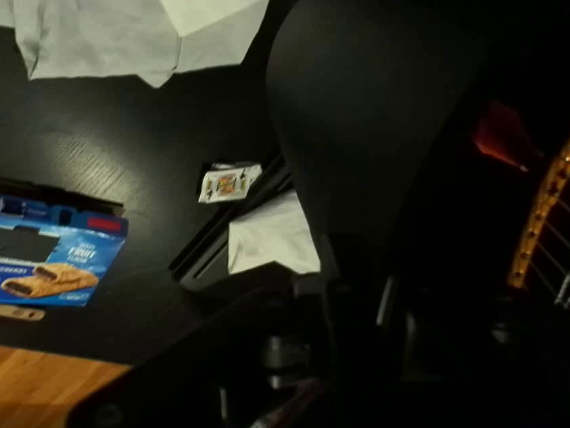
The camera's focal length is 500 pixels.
Prompt: Could you estimate how far the blue snack box @ 38,250 is from the camera? Use inches.
Response: 24.9 inches.

Prompt: Which has the larger depth value, the point at 133,165 or the point at 226,233?
Response: The point at 226,233.

Prompt: Which of the point at 84,17 or the point at 38,150 is the shorter distance from the camera?
Response: The point at 84,17.

Prompt: The point at 171,60 is how far from the camera? Use inches.
Response: 23.0 inches.

Prompt: Which is nearer to the camera, would you say: the point at 206,55 or the point at 323,389?
Response: The point at 323,389.

